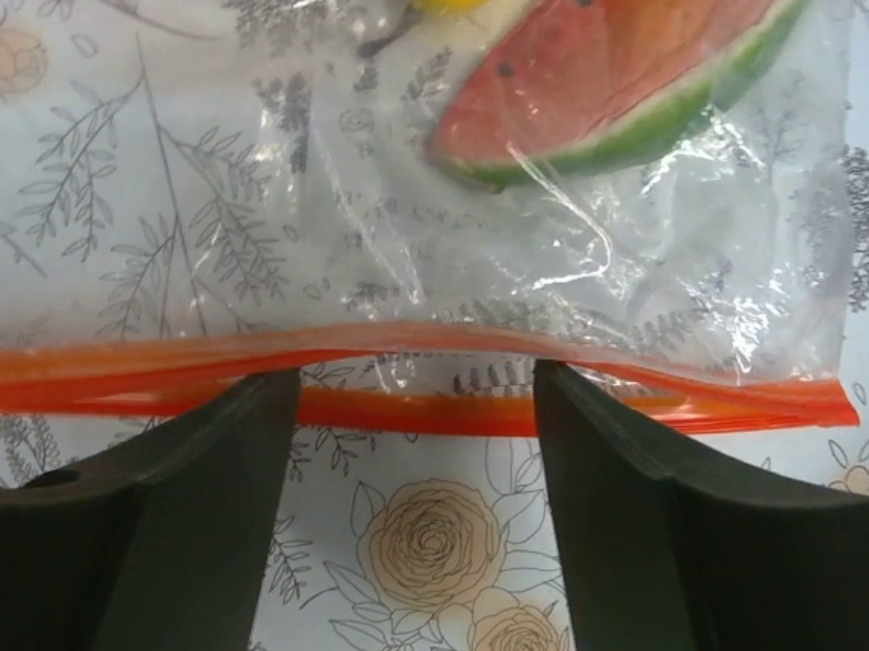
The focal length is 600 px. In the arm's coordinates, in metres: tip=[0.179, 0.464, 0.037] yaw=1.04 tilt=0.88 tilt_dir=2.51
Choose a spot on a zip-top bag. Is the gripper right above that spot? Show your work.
Zip-top bag: pixel (390, 260)
Where the gripper would land: (408, 364)
Error right in the picture ≈ -0.005 m
Error up in the picture ≈ 0.028 m
Picture right, in the arm's axes = (cos(yaw), sin(yaw)) = (cos(1.04), sin(1.04)) = (0.506, 0.862)
Picture up, in the arm's axes = (-sin(yaw), cos(yaw)) = (-0.862, 0.506)
Move = error right × picture right + error up × picture up = -0.005 × (0.506, 0.862) + 0.028 × (-0.862, 0.506) = (-0.027, 0.010) m
New position = tip + move = (0.179, 0.464) + (-0.027, 0.010) = (0.152, 0.474) m
Length of the move = √((-0.027)² + 0.010²) = 0.029 m
Lined up (within 0.02 m)? 0.029 ≥ 0.02, so no
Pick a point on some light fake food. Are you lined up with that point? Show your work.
Light fake food: pixel (646, 49)
Where the gripper would land: (408, 364)
Error right in the picture ≈ 0.068 m
Error up in the picture ≈ 0.090 m
Picture right, in the arm's axes = (cos(yaw), sin(yaw)) = (cos(1.04), sin(1.04)) = (0.506, 0.862)
Picture up, in the arm's axes = (-sin(yaw), cos(yaw)) = (-0.862, 0.506)
Move = error right × picture right + error up × picture up = 0.068 × (0.506, 0.862) + 0.090 × (-0.862, 0.506) = (-0.043, 0.104) m
New position = tip + move = (0.179, 0.464) + (-0.043, 0.104) = (0.136, 0.568) m
Length of the move = √((-0.043)² + 0.104²) = 0.113 m
Lined up (within 0.02 m)? 0.113 ≥ 0.02, so no
